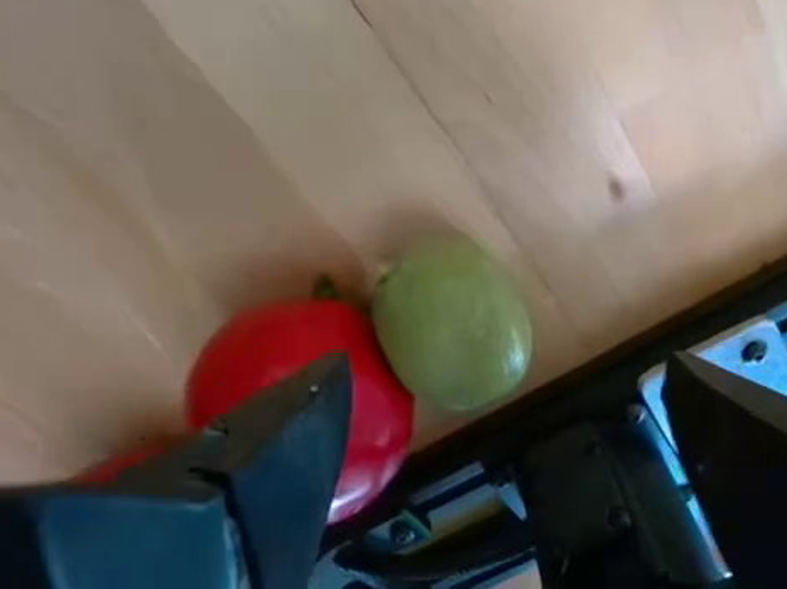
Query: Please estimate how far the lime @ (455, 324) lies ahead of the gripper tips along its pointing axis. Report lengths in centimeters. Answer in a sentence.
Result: The approach-axis offset between the TCP and the lime @ (455, 324) is 4.1 centimeters.
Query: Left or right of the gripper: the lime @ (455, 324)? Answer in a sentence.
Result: From the hand's current position, the lime @ (455, 324) is to the left.
